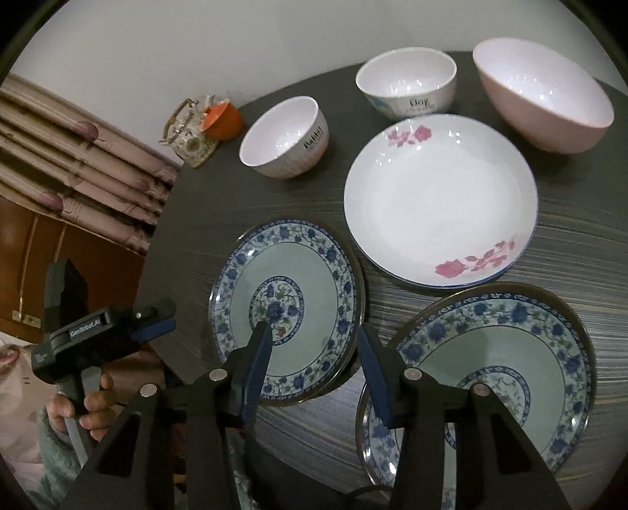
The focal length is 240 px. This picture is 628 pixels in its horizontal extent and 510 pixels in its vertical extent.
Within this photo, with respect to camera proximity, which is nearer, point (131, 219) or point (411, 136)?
point (411, 136)

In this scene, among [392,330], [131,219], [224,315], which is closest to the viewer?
[392,330]

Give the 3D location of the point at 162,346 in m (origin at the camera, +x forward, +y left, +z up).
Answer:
(0.354, 0.273, -0.143)

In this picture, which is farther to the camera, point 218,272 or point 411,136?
point 218,272

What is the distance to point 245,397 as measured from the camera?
0.222ft

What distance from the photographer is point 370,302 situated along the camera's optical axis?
19.6 centimetres

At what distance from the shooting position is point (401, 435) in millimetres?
140

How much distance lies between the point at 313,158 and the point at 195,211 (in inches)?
10.97

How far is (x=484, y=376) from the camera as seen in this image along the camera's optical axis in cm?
12.6

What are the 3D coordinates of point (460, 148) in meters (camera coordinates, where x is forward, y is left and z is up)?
(0.175, -0.134, 0.109)

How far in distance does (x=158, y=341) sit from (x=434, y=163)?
1.633ft

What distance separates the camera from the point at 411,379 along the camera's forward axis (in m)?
0.072

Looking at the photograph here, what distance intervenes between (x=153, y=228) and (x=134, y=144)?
37.4 cm

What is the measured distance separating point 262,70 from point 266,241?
383 mm

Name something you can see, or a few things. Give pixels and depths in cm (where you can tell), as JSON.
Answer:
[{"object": "large pink bowl", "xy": [546, 94]}, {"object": "orange cup", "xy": [224, 118], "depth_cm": 36.7}, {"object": "floral teapot", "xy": [188, 133], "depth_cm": 40.3}]

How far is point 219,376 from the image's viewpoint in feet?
0.240

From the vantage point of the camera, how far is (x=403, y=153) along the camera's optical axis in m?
0.205

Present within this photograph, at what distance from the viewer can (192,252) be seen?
0.370 meters
